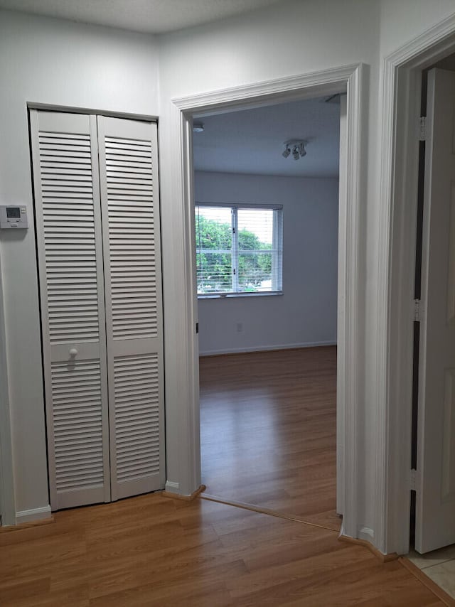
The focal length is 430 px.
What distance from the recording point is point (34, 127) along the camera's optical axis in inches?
84.9

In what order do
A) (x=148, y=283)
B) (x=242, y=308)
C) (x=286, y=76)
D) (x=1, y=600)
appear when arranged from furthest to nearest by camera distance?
(x=242, y=308) → (x=148, y=283) → (x=286, y=76) → (x=1, y=600)

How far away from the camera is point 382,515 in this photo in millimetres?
1933

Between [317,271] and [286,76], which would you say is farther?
[317,271]

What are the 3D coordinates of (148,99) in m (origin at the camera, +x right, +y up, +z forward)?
(-0.42, 1.09, 2.30)

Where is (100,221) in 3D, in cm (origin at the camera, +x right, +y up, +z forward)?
(-67, 43, 229)

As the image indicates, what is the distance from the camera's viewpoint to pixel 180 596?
1718mm

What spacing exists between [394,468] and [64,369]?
1.69 meters

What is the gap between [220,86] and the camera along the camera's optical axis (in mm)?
2174

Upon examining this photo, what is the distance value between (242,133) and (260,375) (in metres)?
2.65

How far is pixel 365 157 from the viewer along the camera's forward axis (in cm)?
190

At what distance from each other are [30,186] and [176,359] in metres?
1.16

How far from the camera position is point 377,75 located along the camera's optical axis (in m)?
1.85

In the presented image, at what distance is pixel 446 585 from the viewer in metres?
1.75

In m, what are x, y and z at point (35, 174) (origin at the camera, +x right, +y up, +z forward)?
(-0.97, 0.65, 2.17)

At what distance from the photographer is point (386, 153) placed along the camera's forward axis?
181 centimetres

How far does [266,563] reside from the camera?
75.0 inches

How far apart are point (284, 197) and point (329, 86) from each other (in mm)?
4367

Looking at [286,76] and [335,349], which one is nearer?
[286,76]

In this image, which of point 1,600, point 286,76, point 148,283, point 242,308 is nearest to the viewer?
point 1,600

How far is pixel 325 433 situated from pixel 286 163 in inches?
139

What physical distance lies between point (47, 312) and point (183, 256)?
2.49 feet
